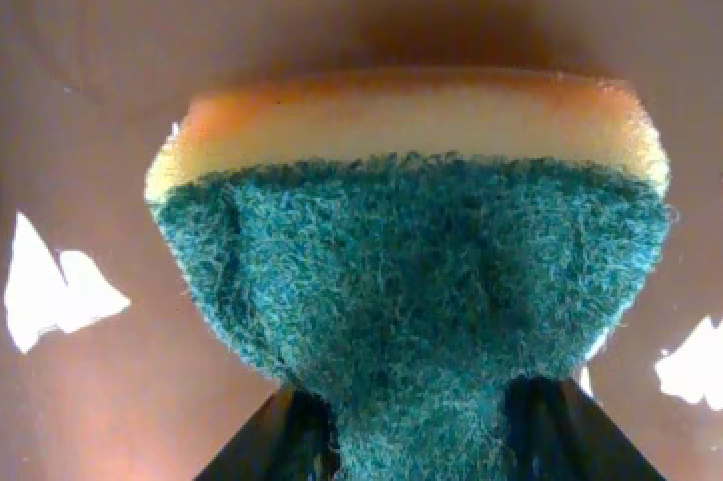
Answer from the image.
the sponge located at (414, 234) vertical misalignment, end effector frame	35mm up
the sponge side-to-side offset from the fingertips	1mm to the left
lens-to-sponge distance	69mm
